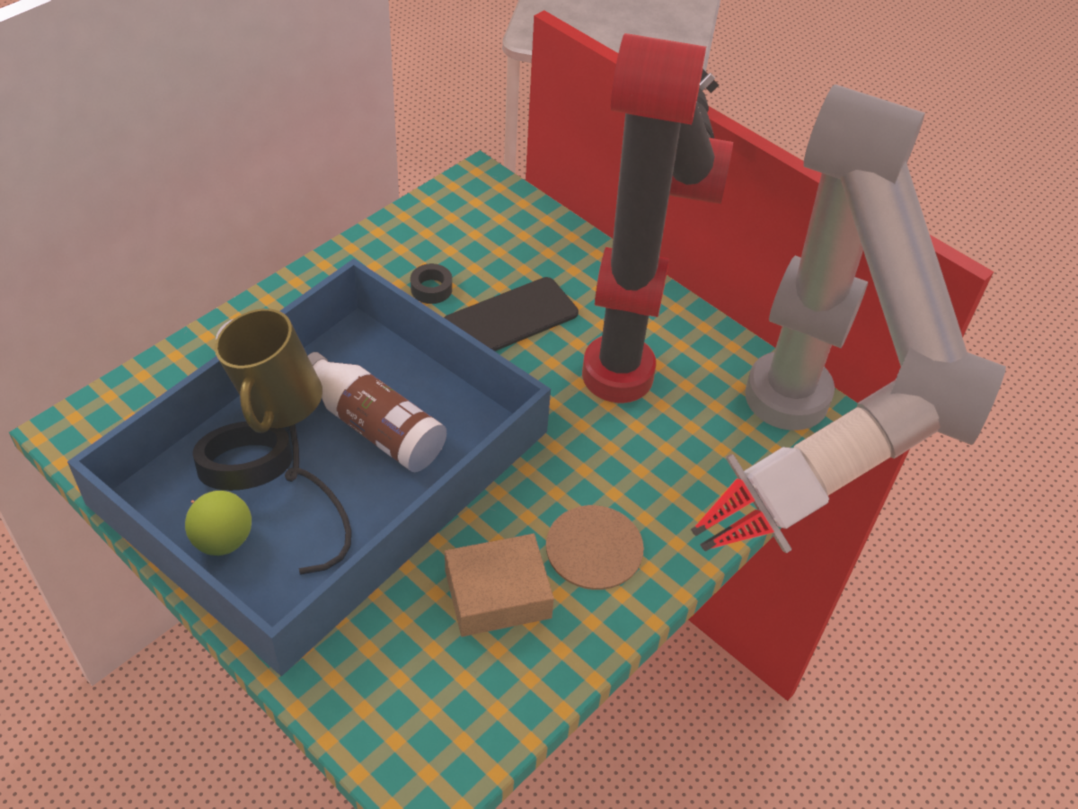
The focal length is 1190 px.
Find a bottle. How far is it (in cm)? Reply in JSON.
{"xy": [379, 413], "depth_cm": 127.4}
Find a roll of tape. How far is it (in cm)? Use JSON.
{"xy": [433, 292], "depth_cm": 145.0}
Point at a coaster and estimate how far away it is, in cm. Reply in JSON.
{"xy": [595, 547], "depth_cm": 124.5}
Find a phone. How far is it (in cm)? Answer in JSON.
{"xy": [516, 314], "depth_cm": 144.9}
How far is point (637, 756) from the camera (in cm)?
202.5
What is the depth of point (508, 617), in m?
1.168
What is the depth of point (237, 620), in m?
1.124
